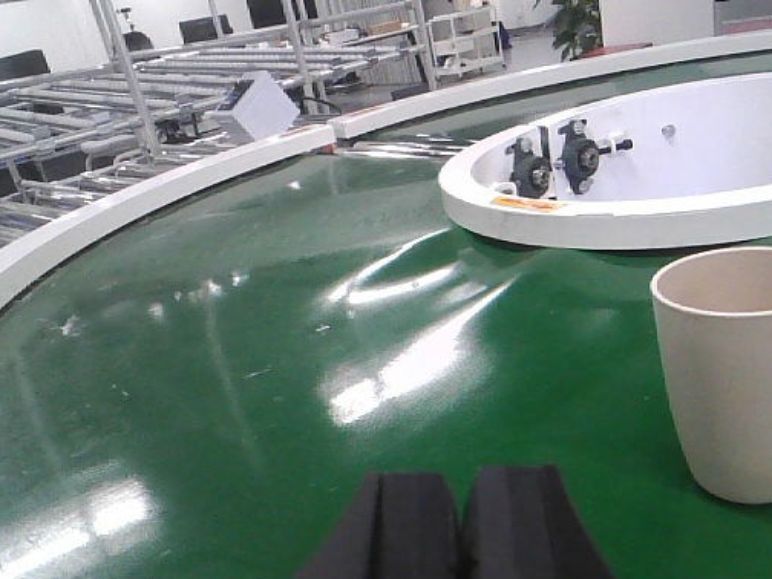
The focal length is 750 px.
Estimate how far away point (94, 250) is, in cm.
99.2
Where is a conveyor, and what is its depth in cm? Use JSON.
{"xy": [293, 353], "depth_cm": 59.2}
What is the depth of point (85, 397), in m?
0.585
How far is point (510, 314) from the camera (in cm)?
58.8
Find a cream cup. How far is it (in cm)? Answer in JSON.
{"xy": [746, 376], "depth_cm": 30.7}
